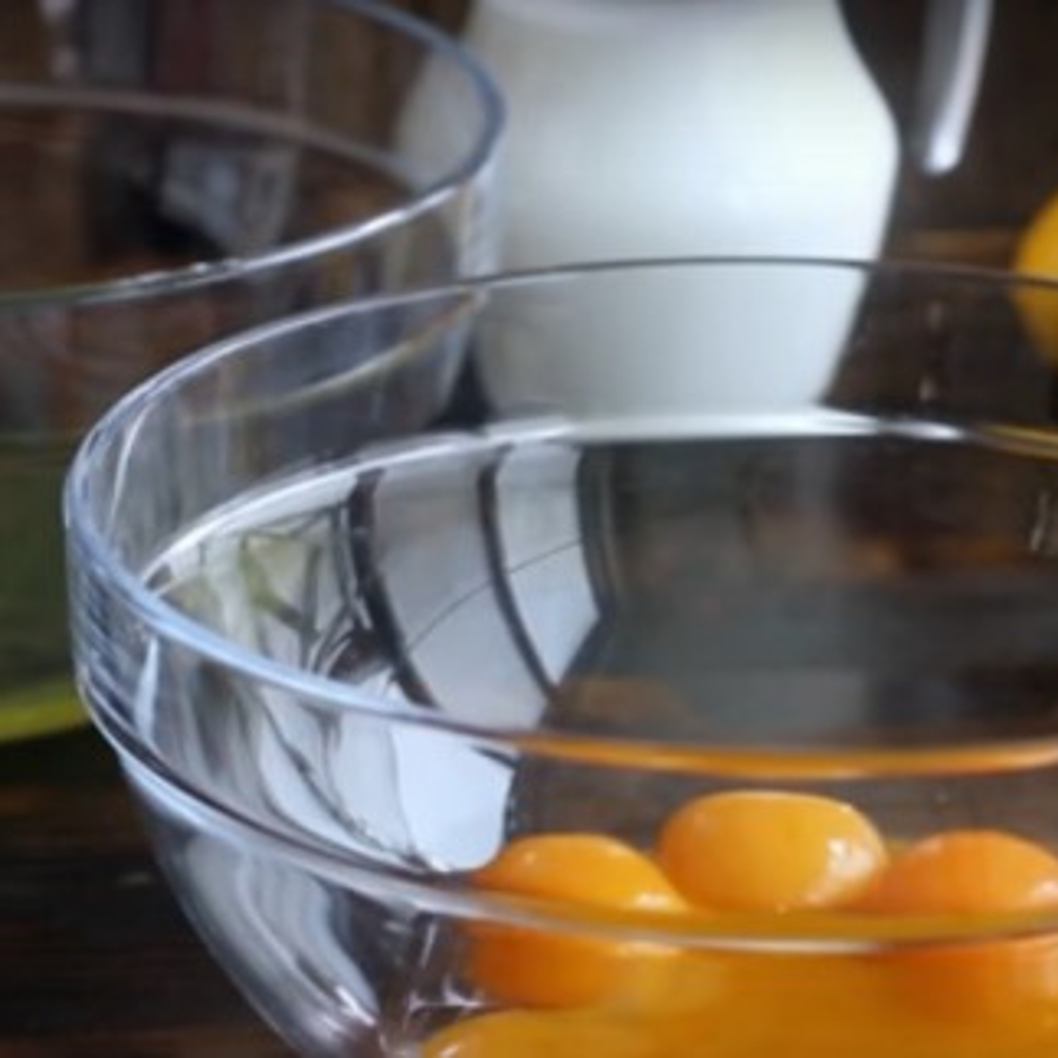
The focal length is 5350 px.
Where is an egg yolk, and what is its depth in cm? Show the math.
Pixel: (771, 850)
Opposite edges: (656, 850), (886, 853)
Apparent size = √((886 - 656)² + (853 - 850)²) = 230 px
Actual size ≈ 3.8 cm
Depth = focal length × actual size / apparent size = 5350 × 3.8 / 230 = 88.4 cm
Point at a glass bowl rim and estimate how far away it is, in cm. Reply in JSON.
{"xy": [712, 758], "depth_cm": 83.2}
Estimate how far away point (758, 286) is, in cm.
108.9
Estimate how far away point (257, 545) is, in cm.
103.2
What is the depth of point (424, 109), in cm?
120.8
